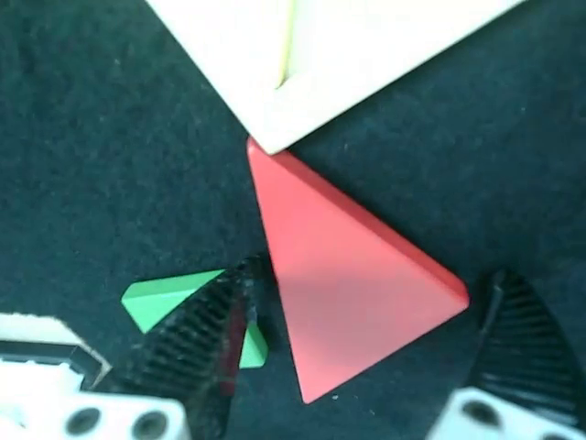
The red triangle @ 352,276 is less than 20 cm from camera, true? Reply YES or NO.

YES.

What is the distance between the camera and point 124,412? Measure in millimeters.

It's roughly 75 mm from the lens.

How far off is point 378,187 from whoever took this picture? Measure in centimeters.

I'd estimate 10.2 cm.

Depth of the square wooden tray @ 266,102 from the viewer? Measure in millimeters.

It's about 87 mm away.

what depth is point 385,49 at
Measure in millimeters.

Estimated at 78 mm.

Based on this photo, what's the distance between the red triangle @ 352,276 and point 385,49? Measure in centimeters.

They're about 5.4 cm apart.

